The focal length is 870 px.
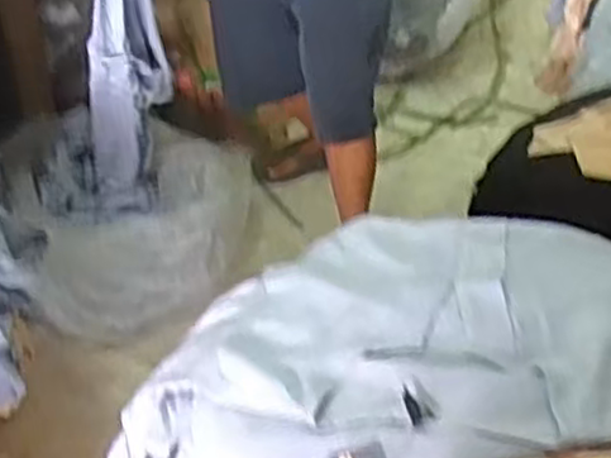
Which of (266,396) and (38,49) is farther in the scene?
(38,49)

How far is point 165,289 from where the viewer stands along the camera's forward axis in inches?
64.18

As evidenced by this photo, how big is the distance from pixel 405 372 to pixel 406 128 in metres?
1.603

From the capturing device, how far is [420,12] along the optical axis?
223.3 cm

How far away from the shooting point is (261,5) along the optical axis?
1628 mm

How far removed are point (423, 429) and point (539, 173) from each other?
547mm

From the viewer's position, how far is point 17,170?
156.7cm

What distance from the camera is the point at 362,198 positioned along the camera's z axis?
1636 millimetres

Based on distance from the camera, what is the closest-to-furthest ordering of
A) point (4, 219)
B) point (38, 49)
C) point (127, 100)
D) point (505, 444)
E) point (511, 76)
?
point (505, 444), point (4, 219), point (127, 100), point (38, 49), point (511, 76)

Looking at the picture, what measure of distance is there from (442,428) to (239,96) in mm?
1198

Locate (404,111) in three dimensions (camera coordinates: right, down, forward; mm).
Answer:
(253, -300, 2248)

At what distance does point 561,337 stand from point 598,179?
40.9 centimetres

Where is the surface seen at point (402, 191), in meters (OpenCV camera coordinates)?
(0.226, -0.087, 2.037)

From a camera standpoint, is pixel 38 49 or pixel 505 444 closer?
pixel 505 444

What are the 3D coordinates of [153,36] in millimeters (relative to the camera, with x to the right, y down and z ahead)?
(-270, -343, 1538)

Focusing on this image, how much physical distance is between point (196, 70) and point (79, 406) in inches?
34.42

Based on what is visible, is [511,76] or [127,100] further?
[511,76]

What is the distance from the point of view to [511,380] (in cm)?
68.7

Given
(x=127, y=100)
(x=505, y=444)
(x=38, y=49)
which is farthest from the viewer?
(x=38, y=49)

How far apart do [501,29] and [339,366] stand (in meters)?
2.015

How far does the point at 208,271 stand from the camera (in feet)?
5.526

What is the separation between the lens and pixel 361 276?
806mm

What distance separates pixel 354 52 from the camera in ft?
5.229
